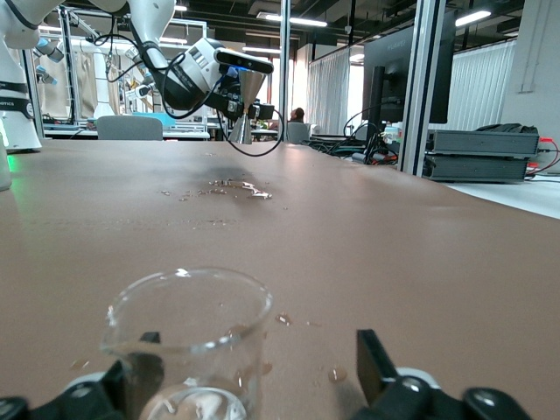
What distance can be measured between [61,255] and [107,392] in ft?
0.745

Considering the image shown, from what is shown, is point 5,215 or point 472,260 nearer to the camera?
point 472,260

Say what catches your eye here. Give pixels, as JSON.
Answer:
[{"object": "beaker", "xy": [188, 337]}]

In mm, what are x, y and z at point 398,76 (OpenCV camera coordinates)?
(418, -484, 1206)

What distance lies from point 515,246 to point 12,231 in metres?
0.528

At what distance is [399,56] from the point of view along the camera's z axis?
1.194m

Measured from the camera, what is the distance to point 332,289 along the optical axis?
0.833 feet

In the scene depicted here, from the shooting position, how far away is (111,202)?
471 millimetres

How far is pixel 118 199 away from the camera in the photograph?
48.9cm

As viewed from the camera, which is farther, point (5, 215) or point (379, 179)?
point (379, 179)

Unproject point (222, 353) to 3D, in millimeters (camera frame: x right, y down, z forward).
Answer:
(-31, 73, 174)

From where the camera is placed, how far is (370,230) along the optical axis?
0.393m

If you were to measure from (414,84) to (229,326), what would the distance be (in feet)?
2.187

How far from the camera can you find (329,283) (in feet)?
0.858

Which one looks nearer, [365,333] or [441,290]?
[365,333]

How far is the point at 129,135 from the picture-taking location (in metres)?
2.466

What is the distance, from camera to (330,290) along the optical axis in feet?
0.828

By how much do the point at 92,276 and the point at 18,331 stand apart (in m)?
0.069
